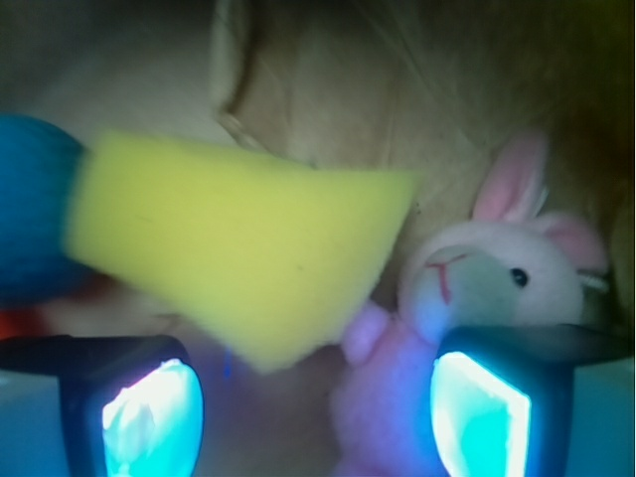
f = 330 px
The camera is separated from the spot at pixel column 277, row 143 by 80 millimeters.
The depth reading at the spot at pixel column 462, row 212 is 88 millimeters.
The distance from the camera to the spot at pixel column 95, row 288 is 77 millimeters.
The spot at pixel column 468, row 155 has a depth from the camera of 86 millimeters.
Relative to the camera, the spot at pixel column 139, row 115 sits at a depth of 79 millimeters.
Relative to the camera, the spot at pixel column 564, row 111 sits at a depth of 77 millimeters.
